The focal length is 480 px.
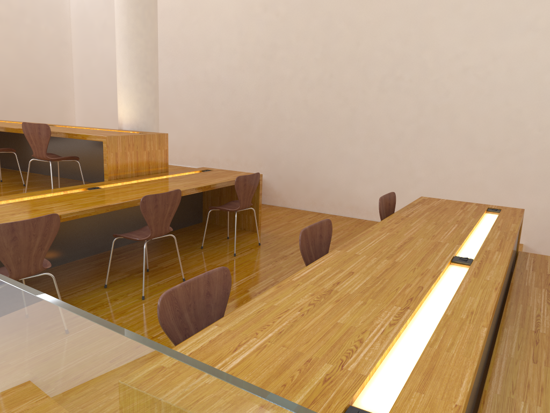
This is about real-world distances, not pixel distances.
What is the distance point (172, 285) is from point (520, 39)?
13.0 feet

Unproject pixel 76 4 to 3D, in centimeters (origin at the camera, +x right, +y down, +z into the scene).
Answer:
(-314, -318, 752)

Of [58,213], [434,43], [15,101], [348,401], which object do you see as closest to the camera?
[348,401]

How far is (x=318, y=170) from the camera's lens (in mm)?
5889

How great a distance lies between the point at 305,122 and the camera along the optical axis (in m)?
5.87

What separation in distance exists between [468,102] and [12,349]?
15.5 feet

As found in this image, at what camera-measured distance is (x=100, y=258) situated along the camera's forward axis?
12.9 feet

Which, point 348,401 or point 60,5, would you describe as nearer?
point 348,401

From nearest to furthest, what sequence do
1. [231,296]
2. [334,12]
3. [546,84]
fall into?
[231,296], [546,84], [334,12]

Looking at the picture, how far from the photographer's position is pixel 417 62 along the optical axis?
5.11 metres

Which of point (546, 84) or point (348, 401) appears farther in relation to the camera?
point (546, 84)

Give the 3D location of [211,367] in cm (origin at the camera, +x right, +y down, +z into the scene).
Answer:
(-13, 32, 95)

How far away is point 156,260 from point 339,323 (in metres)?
2.68

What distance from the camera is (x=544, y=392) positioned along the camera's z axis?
176 centimetres

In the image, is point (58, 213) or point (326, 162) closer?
point (58, 213)

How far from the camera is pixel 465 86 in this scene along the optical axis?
16.1 ft

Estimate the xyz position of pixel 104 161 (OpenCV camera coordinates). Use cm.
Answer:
(-147, -39, 410)

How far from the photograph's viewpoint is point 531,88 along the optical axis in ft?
15.1

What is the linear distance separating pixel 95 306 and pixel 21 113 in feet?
17.4

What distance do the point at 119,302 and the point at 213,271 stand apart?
1625mm

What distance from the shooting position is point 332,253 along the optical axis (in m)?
2.29

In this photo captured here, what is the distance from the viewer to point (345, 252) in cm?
231

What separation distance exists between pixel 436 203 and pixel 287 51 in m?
3.08
